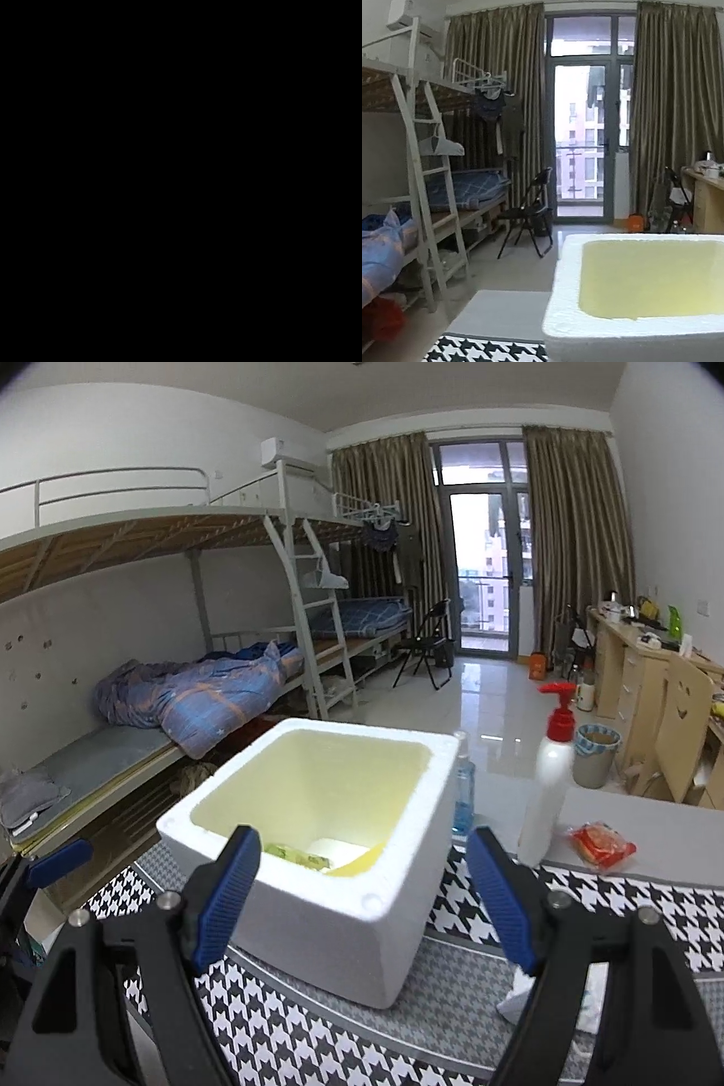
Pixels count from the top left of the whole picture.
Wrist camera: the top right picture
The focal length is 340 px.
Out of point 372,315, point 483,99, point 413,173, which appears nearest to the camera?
point 372,315

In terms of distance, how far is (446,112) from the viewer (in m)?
4.054

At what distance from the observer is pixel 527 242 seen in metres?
3.435

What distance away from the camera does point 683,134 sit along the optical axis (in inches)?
142.00

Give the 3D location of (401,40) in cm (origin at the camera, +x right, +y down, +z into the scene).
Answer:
(-155.1, -157.2, 318.5)

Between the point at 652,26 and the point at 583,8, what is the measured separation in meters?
0.851

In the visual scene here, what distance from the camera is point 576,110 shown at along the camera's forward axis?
401.7cm

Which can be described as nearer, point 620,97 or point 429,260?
point 429,260

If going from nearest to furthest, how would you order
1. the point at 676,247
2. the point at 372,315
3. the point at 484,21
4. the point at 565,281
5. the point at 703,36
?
the point at 565,281, the point at 676,247, the point at 372,315, the point at 703,36, the point at 484,21

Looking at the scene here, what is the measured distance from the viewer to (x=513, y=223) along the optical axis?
3.409 metres

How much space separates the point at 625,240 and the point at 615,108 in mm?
3789

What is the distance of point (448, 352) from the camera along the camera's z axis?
39.4 centimetres

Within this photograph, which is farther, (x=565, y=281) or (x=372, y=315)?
(x=372, y=315)

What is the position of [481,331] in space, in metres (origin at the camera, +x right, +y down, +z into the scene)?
(-0.094, 0.206, 0.442)

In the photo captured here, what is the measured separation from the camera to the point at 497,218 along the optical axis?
11.257 ft

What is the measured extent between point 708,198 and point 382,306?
2387 millimetres

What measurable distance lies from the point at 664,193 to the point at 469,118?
2.423m

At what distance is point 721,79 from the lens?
3.427 metres

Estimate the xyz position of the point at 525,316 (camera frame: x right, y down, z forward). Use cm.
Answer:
(-3.0, 19.9, 48.0)

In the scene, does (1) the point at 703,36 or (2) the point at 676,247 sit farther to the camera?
(1) the point at 703,36

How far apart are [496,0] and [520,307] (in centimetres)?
426.4

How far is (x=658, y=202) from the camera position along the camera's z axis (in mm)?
3350

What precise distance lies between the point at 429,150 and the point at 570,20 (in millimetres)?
2753
